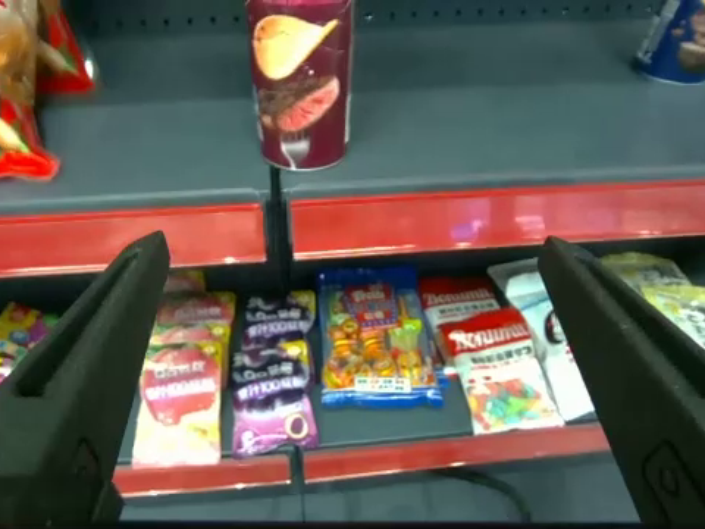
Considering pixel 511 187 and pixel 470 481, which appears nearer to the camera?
pixel 511 187

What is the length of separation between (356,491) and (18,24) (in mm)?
924

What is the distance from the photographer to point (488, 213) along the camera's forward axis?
33.3 cm

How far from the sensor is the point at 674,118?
410 mm

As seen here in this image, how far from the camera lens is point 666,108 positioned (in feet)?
1.39

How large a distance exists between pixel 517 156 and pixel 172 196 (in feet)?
0.80

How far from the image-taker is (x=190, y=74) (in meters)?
0.44

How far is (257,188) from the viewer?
1.043ft

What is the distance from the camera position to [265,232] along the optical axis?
0.32 meters

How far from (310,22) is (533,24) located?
383 mm

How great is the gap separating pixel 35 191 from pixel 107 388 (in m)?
0.29

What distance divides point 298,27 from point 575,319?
231mm

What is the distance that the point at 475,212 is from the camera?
0.33 meters

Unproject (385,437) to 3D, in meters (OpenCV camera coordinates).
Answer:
(0.042, 0.224, 0.622)

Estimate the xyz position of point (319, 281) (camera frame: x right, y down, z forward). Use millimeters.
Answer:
(-52, 27, 752)

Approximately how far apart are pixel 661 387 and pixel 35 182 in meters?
0.37

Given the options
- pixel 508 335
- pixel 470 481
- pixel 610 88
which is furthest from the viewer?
pixel 470 481

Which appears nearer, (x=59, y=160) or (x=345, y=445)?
(x=59, y=160)

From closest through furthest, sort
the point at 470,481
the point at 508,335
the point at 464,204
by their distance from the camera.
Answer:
the point at 464,204
the point at 508,335
the point at 470,481

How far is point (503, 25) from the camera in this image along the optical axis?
0.55 m

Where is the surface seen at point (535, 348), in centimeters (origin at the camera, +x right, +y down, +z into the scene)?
(26.1, 12.2, 70.5)

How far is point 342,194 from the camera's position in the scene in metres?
0.32

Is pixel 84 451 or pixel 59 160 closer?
pixel 84 451
